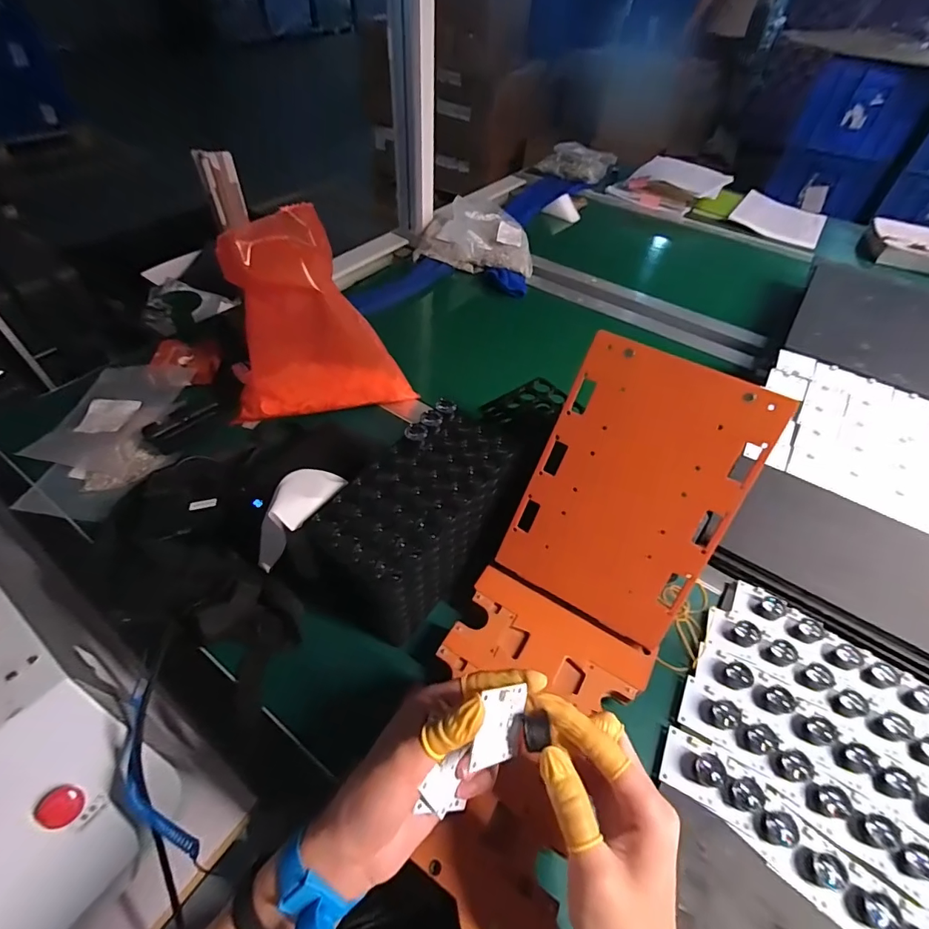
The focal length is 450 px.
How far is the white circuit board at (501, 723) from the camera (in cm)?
27.4
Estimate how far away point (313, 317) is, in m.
0.522
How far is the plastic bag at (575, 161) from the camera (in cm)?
131.5
